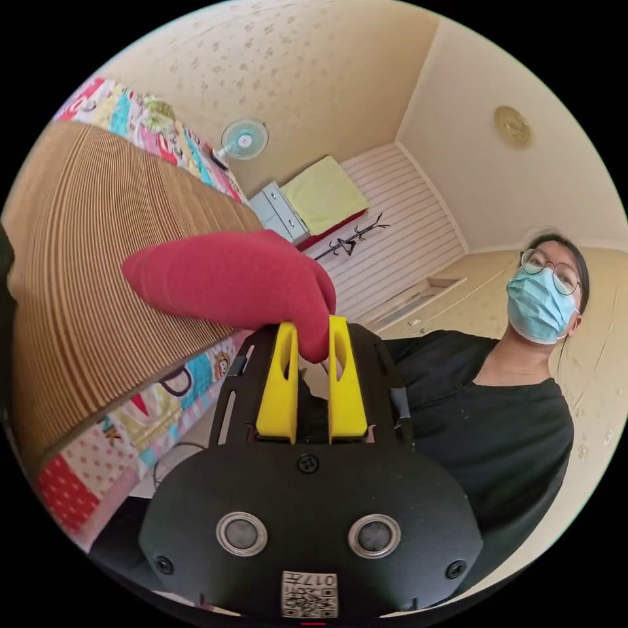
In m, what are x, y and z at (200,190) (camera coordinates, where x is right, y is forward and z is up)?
(-0.671, 0.779, 0.756)

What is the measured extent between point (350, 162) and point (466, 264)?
276.1 cm

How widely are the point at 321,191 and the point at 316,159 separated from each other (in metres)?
0.599

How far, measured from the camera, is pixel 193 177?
755mm

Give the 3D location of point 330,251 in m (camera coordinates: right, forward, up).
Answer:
(0.224, 2.910, 1.152)

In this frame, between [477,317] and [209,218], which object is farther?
[477,317]

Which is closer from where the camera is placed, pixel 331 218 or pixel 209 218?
pixel 209 218

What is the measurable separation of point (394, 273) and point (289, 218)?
2.012 m

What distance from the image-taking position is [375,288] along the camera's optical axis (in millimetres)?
3170

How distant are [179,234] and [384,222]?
321.7cm

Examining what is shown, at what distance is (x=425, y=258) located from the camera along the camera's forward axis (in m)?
2.953

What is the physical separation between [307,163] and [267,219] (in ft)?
3.849

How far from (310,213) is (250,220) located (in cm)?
161.8

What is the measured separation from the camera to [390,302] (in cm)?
319.2

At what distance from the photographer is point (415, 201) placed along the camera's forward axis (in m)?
2.707

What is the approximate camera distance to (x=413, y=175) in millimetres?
2582

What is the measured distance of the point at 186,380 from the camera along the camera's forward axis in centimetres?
34.6

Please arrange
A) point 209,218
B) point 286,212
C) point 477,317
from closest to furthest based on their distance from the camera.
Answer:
point 209,218, point 477,317, point 286,212

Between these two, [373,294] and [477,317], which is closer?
[477,317]

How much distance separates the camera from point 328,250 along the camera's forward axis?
9.568ft

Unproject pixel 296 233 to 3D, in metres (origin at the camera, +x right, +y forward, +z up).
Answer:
(-0.296, 2.569, 1.319)

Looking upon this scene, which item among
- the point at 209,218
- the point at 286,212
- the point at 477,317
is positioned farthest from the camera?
the point at 286,212

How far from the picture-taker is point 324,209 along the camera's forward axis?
2595 mm
